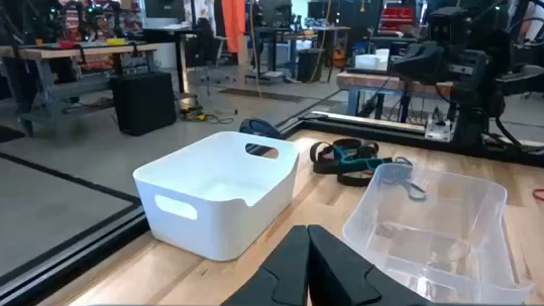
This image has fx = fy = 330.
how far is the hand from the white basket at (215, 190) at the finger tips
A rough figure will do.

The gap is 40 centimeters.

